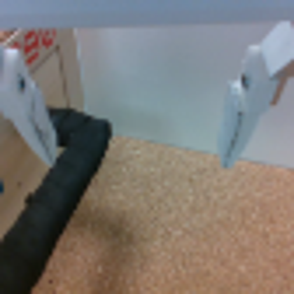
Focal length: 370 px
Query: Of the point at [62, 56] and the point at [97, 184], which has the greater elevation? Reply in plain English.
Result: It's the point at [62, 56].
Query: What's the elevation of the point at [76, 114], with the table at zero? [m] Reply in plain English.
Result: It's 0.155 m up.
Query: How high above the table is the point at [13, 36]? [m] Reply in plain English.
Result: It's 0.206 m up.
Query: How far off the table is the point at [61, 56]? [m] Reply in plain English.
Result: Its height is 0.163 m.
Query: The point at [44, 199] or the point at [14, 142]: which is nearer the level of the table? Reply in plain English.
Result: It's the point at [14, 142].
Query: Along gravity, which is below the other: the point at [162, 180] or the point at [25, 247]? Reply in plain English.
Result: The point at [162, 180] is lower.
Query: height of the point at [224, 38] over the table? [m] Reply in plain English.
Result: Its height is 0.161 m.
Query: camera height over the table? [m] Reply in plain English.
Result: The camera is at 0.349 m.
